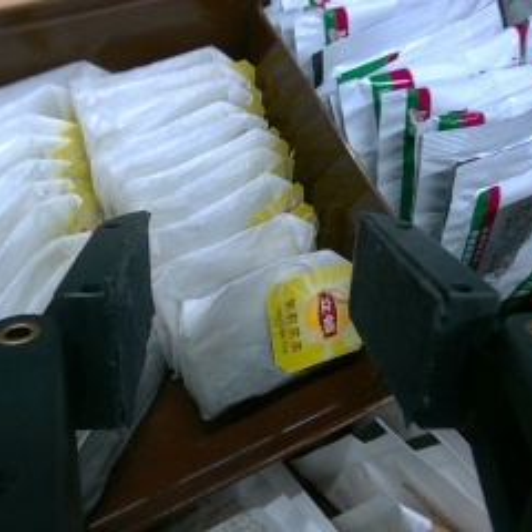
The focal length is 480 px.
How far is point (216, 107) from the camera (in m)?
0.147
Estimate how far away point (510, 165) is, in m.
0.128
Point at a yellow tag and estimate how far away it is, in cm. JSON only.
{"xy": [315, 338], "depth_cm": 14.0}
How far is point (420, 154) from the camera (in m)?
0.128
